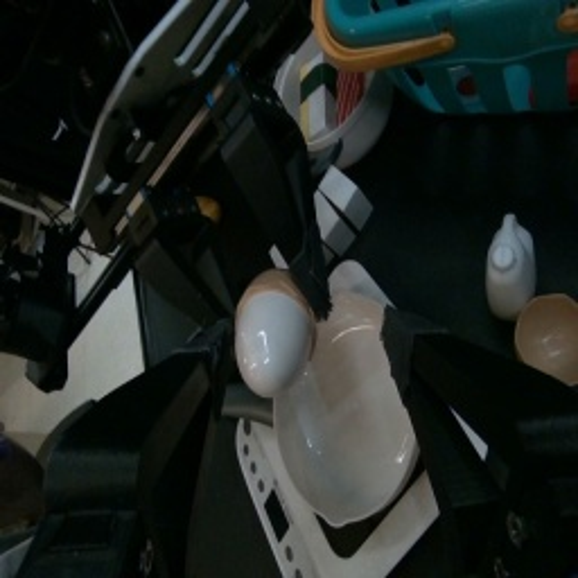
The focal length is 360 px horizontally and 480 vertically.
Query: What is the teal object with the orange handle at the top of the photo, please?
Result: A basket
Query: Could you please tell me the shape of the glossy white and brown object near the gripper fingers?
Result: Oval, like an egg
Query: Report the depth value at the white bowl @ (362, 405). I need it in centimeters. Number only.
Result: 24
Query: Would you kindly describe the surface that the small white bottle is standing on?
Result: A dark, black surface
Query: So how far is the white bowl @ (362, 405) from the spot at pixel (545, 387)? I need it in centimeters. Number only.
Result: 17
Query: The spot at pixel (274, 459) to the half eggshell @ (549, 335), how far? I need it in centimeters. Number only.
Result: 21
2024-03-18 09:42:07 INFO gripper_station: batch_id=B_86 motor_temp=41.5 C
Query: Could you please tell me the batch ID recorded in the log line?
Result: The batch ID recorded in the log line is B_86.
